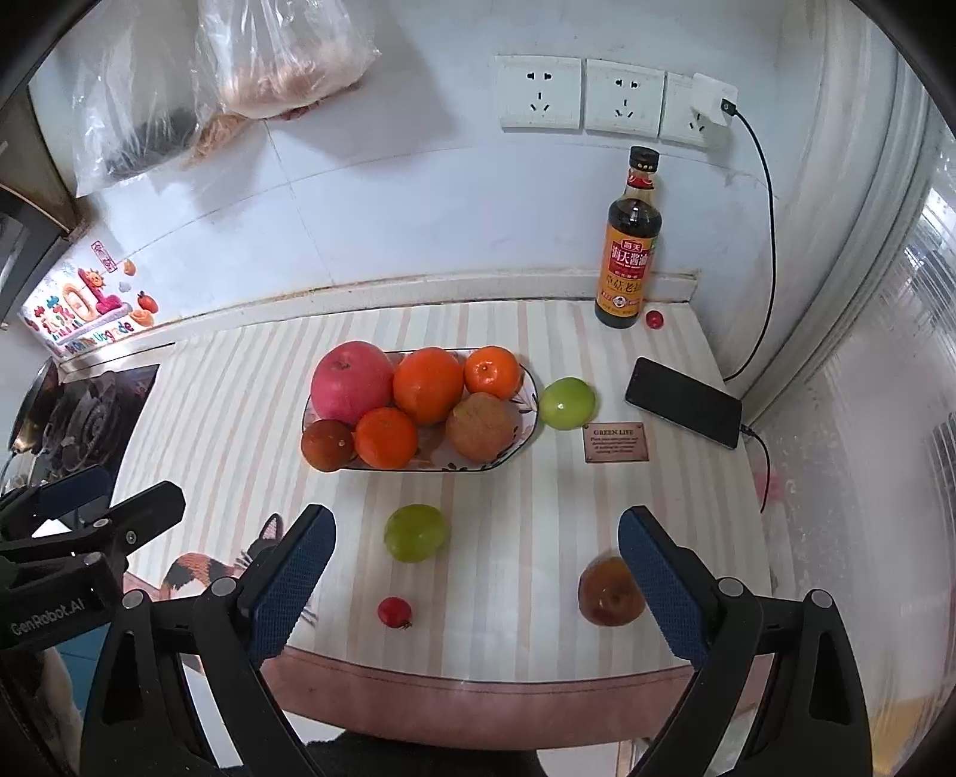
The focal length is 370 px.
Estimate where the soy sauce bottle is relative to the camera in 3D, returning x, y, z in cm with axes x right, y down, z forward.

(16.9, -17.8, 36.0)

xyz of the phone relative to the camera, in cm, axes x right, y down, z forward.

(25.0, -0.6, 39.7)

